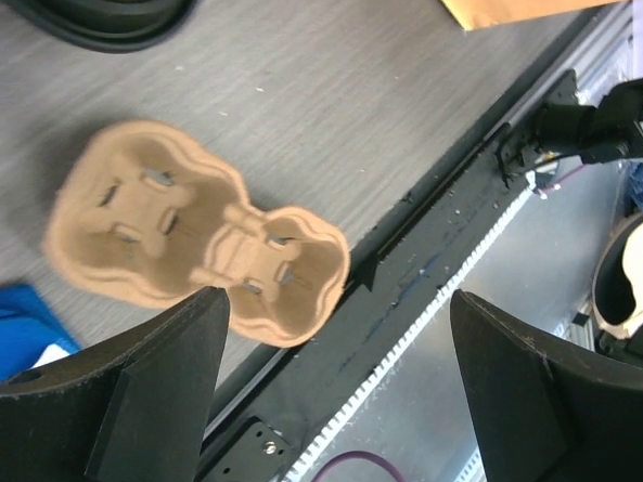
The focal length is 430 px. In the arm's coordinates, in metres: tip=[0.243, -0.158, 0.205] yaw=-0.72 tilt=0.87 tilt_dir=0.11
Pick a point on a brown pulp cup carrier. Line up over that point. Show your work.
Brown pulp cup carrier: at (155, 222)
Spot straight below the gripper: (167, 210)
Offset right in the picture ~ -0.008 m
Offset up in the picture ~ -0.009 m
Picture right, in the arm's axes = (cos(yaw), sin(yaw)) = (cos(-0.72), sin(-0.72)) = (0.752, -0.659)
Picture up, in the arm's axes = (-sin(yaw), cos(yaw)) = (0.659, 0.752)
Move = offset right * picture right + offset up * picture up = -0.008 * (0.752, -0.659) + (-0.009) * (0.659, 0.752) = (-0.012, -0.001) m
Target = tip + move = (0.243, -0.158) + (-0.012, -0.001) = (0.231, -0.159) m
Distance to move = sqrt((-0.012)**2 + (-0.001)**2) = 0.012 m
Lined up before moving (within 0.02 m)? 0.012 < 0.02, so yes
